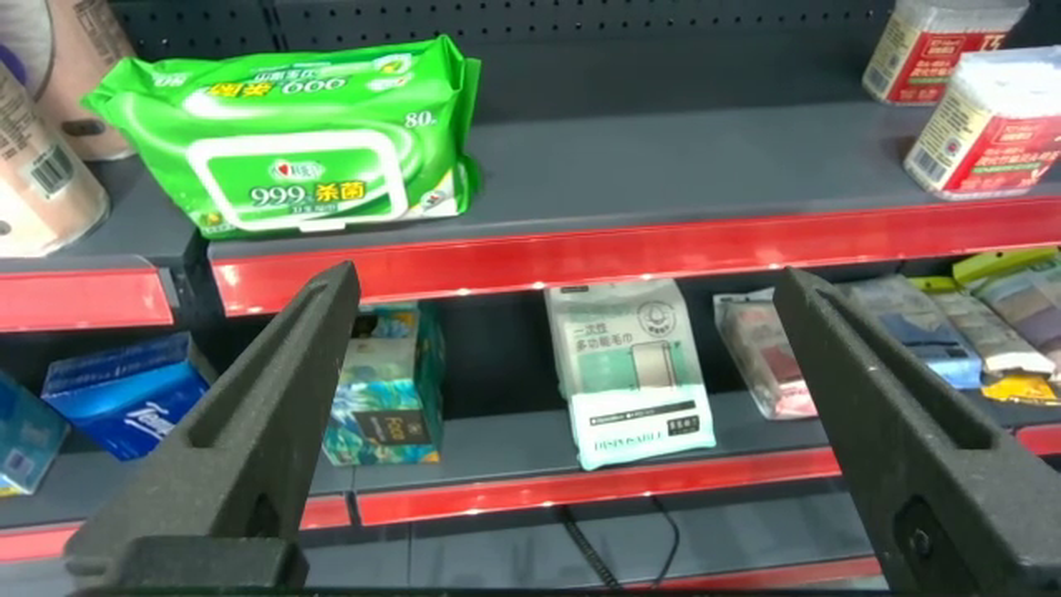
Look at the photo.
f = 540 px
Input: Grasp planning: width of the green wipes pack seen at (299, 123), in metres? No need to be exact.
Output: 0.11 metres.
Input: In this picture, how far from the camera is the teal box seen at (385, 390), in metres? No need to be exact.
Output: 0.57 metres.
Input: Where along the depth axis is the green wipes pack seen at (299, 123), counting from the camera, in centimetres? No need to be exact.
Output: 30 centimetres.
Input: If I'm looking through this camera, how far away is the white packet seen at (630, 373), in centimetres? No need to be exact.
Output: 69 centimetres.
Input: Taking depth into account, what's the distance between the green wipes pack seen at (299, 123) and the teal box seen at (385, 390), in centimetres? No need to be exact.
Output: 33 centimetres.
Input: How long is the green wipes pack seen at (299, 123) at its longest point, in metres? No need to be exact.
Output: 0.19 metres.
